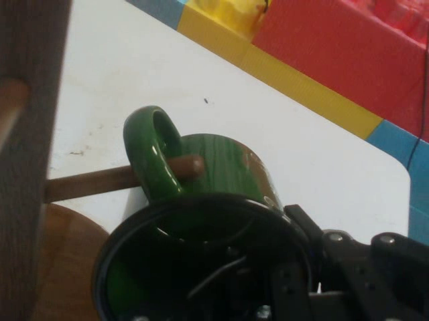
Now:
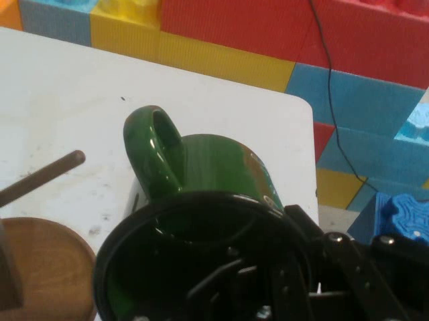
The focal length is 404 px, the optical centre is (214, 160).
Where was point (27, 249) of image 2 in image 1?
[54, 246]
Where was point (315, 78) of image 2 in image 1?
[398, 142]
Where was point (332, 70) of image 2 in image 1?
[421, 140]
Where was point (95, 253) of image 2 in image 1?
hidden
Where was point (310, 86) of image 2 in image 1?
[389, 149]
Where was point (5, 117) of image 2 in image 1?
[74, 80]
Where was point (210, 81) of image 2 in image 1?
[301, 111]
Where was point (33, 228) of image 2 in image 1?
[69, 221]
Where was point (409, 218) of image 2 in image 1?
out of view
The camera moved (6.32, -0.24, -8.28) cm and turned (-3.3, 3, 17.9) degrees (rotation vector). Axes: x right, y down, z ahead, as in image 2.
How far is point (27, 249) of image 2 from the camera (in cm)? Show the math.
Match in image 1: (54, 246)
Lens distortion: small
With the camera's turn undone = (54, 246) rotated by (3.3, -3, -17.9) degrees = (63, 272)
Shift in x = 63 − 27 = 36 px
Pixels from centre = 63 − 214 = -151 px
Depth = (focal length × move right − pixels from centre × move ahead) / shift = (404 × 6.32 − (-151) × (-8.28)) / 36 = (2553.28 − 1250.28) / 36 = 1303 / 36 = 36.2 cm
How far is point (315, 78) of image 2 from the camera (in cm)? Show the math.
Match in image 1: (398, 142)
Lens distortion: small
With the camera's turn undone = (398, 142) rotated by (3.3, -3, -17.9) degrees = (357, 68)
Shift in x = 357 − 315 = 42 px
Pixels from centre = 357 − 214 = 143 px
Depth = (focal length × move right − pixels from centre × move ahead) / shift = (404 × 6.32 − 143 × (-8.28)) / 42 = (2553.28 − (-1184.04)) / 42 = 3737.32 / 42 = 89.0 cm
